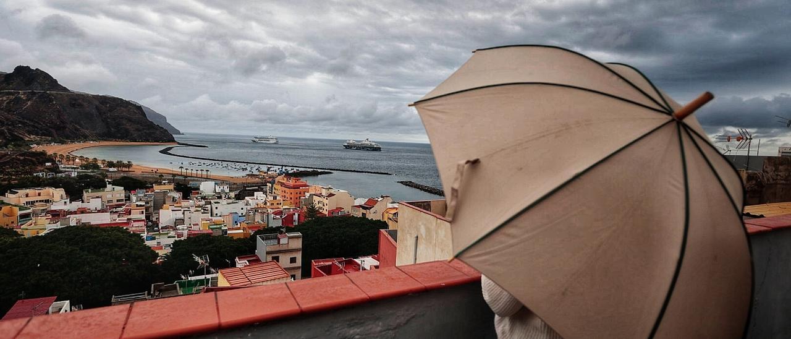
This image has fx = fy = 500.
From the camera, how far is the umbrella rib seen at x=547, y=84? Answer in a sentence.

Its depth is about 93.9 centimeters.

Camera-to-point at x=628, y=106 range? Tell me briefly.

Somewhere near 93.7 centimeters.

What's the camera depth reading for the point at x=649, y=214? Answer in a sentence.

The depth is 92.6 centimeters.

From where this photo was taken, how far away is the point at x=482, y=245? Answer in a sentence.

It's 92.5 centimeters away.

